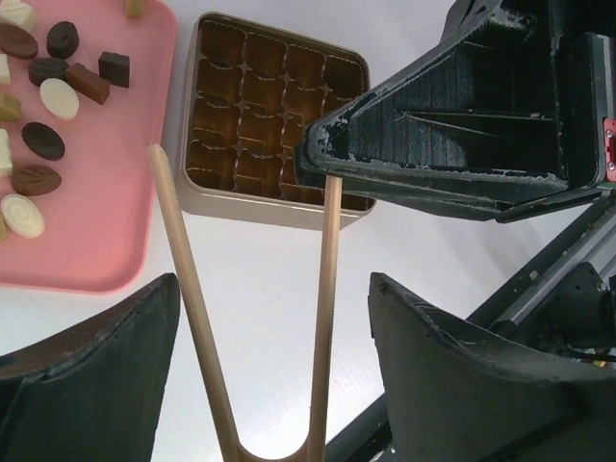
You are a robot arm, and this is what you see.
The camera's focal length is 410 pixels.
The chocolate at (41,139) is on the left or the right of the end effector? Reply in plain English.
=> To center on the chocolate at (41,139), the arm must translate left.
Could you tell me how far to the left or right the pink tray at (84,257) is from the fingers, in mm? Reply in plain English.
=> The lateral shift required before the jaws line up with the pink tray at (84,257) is 158 millimetres left.
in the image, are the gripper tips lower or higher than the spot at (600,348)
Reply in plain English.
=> In the image, the gripper tips appear higher than the spot at (600,348).
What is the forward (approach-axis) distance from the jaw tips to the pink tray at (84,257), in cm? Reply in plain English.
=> For the fingertips to be even with the pink tray at (84,257), the arm must advance 12.0 centimetres.
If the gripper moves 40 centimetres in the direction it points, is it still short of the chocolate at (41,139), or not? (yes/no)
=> No
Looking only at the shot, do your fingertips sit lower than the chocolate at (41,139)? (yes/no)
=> Yes.
